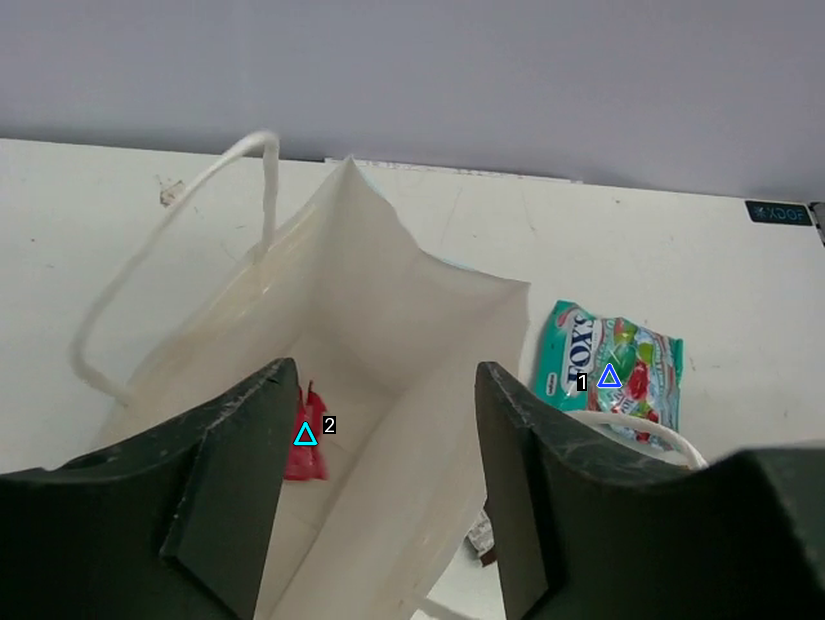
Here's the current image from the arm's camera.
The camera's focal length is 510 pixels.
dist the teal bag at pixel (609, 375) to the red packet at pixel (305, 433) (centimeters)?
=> 30.5 cm
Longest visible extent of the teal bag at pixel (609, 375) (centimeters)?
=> 15.8 cm
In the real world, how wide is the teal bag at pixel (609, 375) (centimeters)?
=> 9.6 cm
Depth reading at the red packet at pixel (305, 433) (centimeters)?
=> 41.1 cm
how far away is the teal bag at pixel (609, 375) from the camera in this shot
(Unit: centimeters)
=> 50.9 cm
